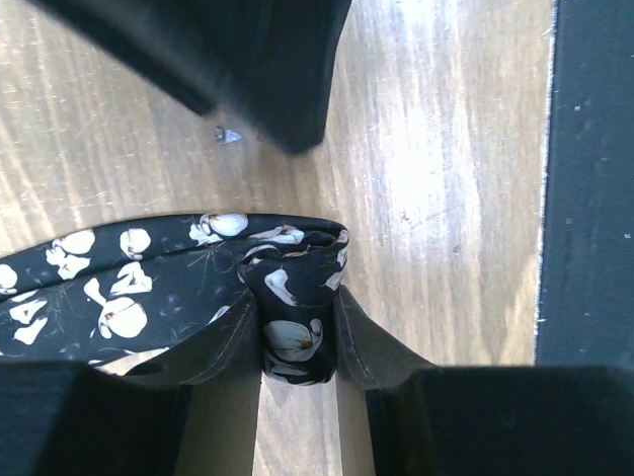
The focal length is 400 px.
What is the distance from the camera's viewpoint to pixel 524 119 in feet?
0.452

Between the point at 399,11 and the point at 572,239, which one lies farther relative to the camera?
the point at 572,239

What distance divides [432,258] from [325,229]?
4.4 centimetres

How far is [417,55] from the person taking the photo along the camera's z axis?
132 mm

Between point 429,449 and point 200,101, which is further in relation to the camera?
point 200,101

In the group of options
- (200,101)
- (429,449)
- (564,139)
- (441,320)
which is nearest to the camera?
(429,449)

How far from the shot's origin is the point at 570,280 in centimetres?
15.6

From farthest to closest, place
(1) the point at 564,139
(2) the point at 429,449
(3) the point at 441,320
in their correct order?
1. (3) the point at 441,320
2. (1) the point at 564,139
3. (2) the point at 429,449

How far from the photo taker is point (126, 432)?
0.144ft

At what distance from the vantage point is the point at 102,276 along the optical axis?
0.145 metres

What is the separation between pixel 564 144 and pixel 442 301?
0.073m

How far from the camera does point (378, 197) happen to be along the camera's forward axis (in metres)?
0.147

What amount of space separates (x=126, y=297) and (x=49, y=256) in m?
0.035

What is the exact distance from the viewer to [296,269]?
4.61 inches

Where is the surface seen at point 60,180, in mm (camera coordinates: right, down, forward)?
(-95, -21, 145)

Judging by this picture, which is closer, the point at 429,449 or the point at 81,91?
the point at 429,449

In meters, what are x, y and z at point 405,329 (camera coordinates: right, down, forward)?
(0.037, 0.038, 0.163)

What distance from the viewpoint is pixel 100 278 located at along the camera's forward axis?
146 millimetres

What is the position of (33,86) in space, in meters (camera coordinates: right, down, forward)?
(-0.097, -0.052, 0.136)

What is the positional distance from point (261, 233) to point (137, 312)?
0.178ft

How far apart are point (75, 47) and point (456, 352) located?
0.182 m

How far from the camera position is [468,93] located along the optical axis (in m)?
0.136
